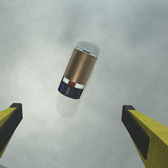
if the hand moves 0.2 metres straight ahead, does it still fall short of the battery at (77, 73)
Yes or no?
no

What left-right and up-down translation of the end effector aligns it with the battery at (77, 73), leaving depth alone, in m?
right 0.006 metres and up 0.008 metres

